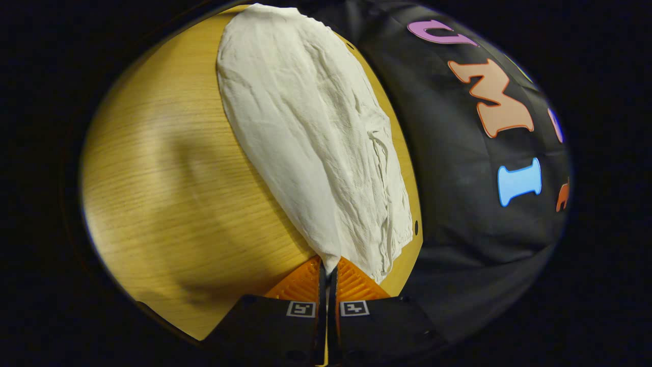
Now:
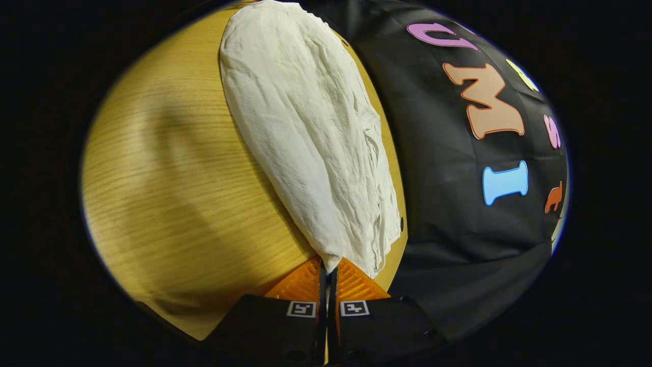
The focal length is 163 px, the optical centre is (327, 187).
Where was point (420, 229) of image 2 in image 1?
[435, 233]
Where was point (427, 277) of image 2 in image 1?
[442, 281]
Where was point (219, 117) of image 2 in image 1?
[222, 123]
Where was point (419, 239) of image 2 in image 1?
[434, 243]
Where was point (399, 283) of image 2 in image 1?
[411, 287]
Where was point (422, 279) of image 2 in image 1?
[436, 283]
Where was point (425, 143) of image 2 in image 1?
[438, 144]
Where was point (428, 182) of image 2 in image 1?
[443, 184]
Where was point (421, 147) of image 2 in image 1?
[434, 148]
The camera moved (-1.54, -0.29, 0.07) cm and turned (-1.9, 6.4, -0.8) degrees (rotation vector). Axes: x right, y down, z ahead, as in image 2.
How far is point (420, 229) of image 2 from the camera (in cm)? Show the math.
Same point in image 1: (435, 233)
Lens distortion: too large to triangulate
Depth by eye ≈ 63.9 cm
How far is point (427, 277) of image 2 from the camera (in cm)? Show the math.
Same point in image 1: (442, 281)
Lens distortion: too large to triangulate
Depth by eye ≈ 58.9 cm
